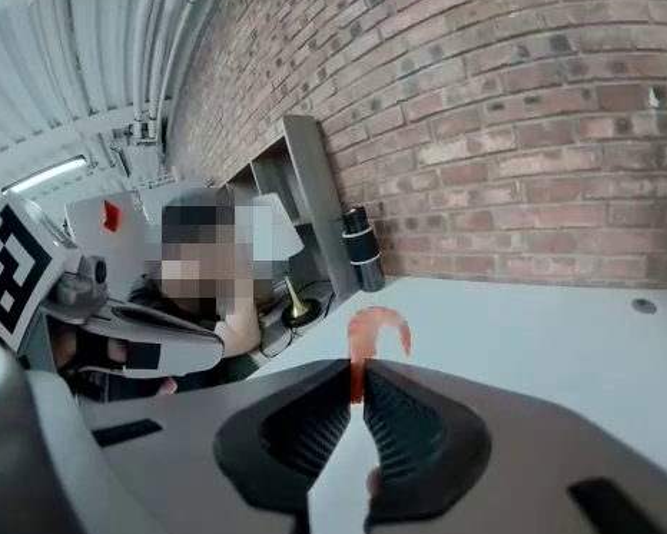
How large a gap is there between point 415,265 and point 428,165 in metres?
0.289

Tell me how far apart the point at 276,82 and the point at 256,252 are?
671 millimetres

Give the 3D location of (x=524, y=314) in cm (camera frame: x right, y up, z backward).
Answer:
(37.8, -10.1, -33.5)

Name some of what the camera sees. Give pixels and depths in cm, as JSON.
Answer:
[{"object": "pink curved shrimp", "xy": [362, 331], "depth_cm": 12.8}]

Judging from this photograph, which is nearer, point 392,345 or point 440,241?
point 392,345

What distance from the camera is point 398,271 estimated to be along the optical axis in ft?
2.197

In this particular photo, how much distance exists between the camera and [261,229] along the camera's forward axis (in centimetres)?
54.2

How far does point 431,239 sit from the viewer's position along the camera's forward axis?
542 millimetres

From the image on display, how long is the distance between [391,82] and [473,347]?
61.6 cm

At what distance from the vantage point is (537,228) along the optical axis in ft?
1.116

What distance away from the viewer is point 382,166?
0.547 metres

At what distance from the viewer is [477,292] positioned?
0.458 m

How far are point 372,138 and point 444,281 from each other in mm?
447

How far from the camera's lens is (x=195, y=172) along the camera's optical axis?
1.803 m

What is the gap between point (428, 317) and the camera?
449 mm

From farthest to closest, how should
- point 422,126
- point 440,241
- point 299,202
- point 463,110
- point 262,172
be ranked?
1. point 299,202
2. point 262,172
3. point 440,241
4. point 422,126
5. point 463,110

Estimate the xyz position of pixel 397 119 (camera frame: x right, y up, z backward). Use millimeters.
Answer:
(152, 367, -456)
